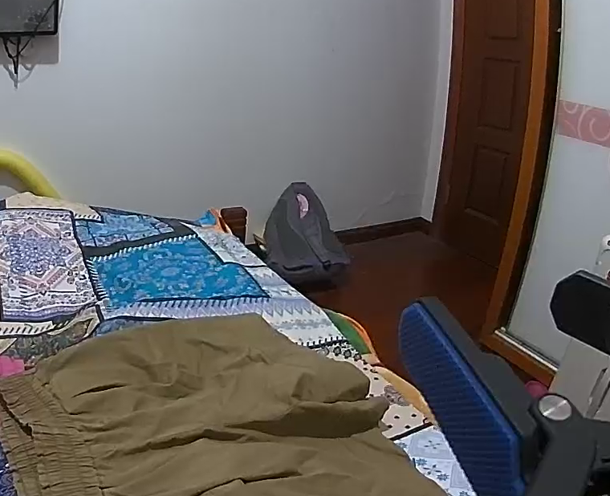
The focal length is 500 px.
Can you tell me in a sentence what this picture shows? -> A bedroom with an olive-brown garment laid on a bed with a colorful patchwork-style cover, and part of a gripper visible at the lower right.
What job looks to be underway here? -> It looks like a garment on the bed is being handled, perhaps folded.
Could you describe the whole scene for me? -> An olive-brown garment with a gathered edge lies on a bed covered in a multicolored patchwork print. Behind the bed, a dark gray bag-like object sits on a reddish-brown floor against a plain pale wall, with a brown paneled door to its right. A blue and black gripper part reaches in from the lower right, in front of a wood-framed pale panel with a pink band.
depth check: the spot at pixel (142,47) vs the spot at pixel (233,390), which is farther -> The spot at pixel (142,47).
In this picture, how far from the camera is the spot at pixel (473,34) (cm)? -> 223 cm.
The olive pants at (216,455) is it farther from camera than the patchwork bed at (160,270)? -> No.
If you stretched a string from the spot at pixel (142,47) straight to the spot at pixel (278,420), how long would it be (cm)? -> 154 cm.
